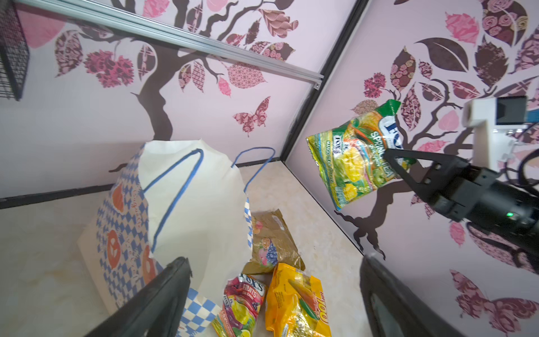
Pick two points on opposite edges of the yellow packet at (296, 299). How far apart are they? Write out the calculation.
True size ≈ 14.8 cm
Opposite edges: (266, 299), (324, 299)
Size in the image = 324 - 266 = 58 px
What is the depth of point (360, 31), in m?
0.727
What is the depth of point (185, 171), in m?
0.423
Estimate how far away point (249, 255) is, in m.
0.297
